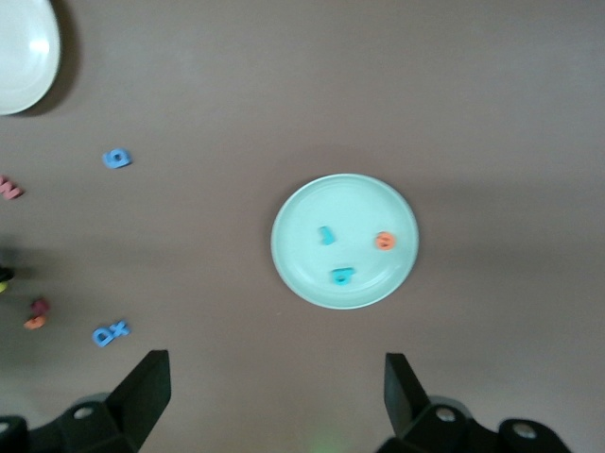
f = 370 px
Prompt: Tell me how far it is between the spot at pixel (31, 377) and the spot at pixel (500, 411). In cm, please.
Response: 81cm.

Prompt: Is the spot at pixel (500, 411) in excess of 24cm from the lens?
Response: Yes.

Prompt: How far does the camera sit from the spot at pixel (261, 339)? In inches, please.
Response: 23in.

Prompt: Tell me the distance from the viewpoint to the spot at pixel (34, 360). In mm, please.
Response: 632mm.

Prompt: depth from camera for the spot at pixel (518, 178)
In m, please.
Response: 0.49m.

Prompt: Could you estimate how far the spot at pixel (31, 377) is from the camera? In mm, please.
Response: 644mm.

